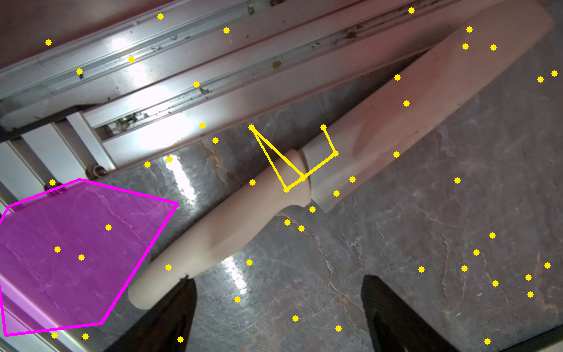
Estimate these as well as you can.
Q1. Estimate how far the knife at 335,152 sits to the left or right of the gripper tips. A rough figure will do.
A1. 0.03 metres right to line up with the knife at 335,152.

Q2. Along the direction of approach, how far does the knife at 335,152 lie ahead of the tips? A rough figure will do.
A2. Still 0.05 metres.

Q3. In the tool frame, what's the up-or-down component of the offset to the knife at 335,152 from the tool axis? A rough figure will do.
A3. Move 0.05 metres up.

